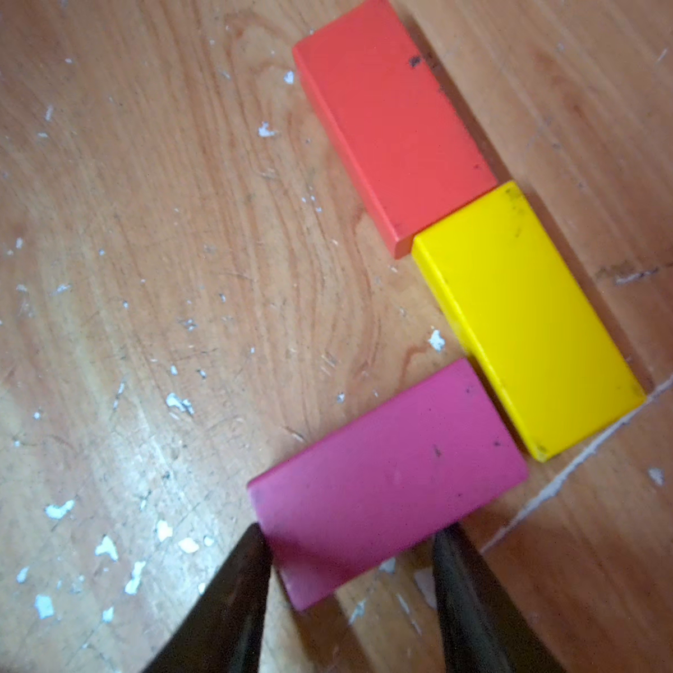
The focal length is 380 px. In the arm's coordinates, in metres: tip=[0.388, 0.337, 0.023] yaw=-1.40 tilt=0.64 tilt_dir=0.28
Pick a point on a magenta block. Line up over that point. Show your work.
Magenta block: pixel (388, 478)
Spot straight below the gripper: (356, 545)
Gap right in the picture ≈ 0.009 m
Gap up in the picture ≈ 0.017 m
Picture right, in the arm's axes = (cos(yaw), sin(yaw)) = (cos(-1.40), sin(-1.40)) = (0.170, -0.985)
Picture up, in the arm's axes = (-sin(yaw), cos(yaw)) = (0.985, 0.170)
Move = gap right * picture right + gap up * picture up = 0.009 * (0.170, -0.985) + 0.017 * (0.985, 0.170) = (0.018, -0.006) m
New position = tip + move = (0.388, 0.337) + (0.018, -0.006) = (0.406, 0.331) m
Distance to move = sqrt(0.018^2 + (-0.006)^2) = 0.019 m
Lined up already (within 0.02 m)? 0.019 < 0.02, so yes
